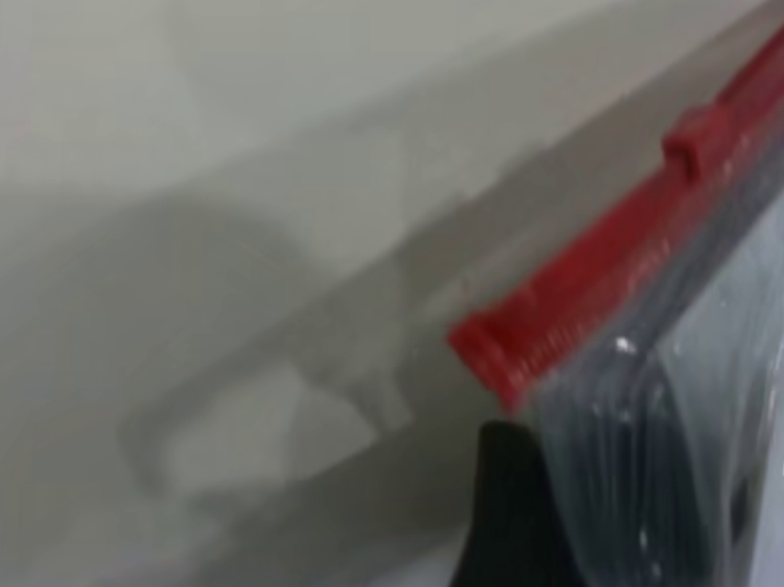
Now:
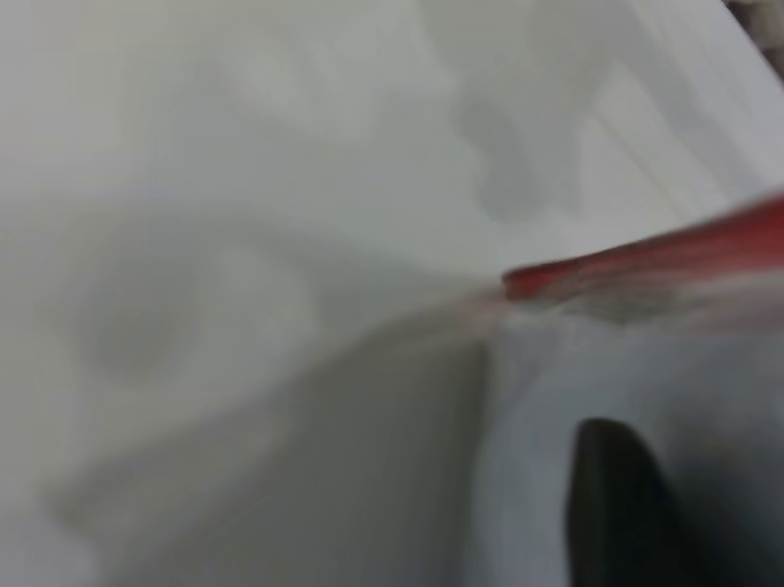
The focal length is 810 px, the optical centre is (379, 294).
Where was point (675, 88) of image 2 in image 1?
out of view
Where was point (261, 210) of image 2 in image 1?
out of view
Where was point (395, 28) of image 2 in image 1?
out of view
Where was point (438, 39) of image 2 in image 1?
out of view
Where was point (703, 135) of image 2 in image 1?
out of view
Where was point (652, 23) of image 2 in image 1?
out of view
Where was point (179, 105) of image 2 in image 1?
out of view
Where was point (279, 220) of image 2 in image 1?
out of view
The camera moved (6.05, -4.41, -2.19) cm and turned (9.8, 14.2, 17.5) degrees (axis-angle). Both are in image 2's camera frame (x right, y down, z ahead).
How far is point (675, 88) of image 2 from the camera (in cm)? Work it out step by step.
In image 1: out of view, so can't triangulate
Depth ≈ 51.3 cm
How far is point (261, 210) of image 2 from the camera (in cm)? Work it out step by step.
In image 1: out of view, so can't triangulate
Depth ≈ 25.9 cm
